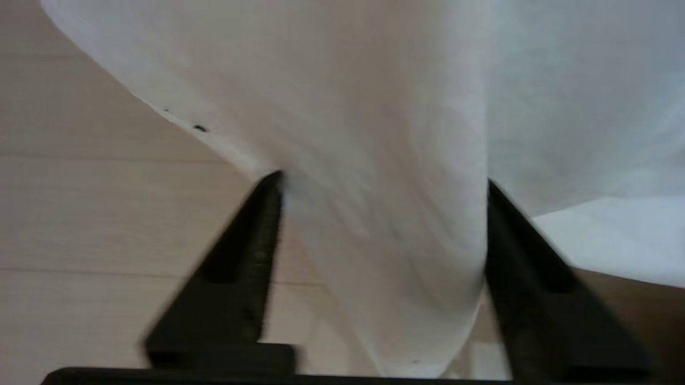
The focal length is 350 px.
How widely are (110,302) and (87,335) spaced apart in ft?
0.185

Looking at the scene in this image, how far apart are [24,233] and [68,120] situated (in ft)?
0.669

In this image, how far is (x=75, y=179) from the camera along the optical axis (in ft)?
1.929

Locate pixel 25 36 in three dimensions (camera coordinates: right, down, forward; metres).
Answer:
(-0.588, -0.298, 0.646)

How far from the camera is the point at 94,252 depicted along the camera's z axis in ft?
1.842

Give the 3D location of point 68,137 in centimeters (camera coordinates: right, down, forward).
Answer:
(-47.8, -10.3, 60.4)

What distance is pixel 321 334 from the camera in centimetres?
52.7

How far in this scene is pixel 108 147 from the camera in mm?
599

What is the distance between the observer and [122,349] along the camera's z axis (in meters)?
0.528

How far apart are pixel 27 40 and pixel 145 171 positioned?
1.165 ft

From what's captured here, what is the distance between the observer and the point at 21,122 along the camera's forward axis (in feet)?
2.003

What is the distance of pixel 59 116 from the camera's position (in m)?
0.612

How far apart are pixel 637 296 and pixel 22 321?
3.128ft

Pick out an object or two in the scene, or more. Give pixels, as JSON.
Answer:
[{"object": "duvet", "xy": [375, 160]}]

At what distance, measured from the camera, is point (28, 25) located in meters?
0.650
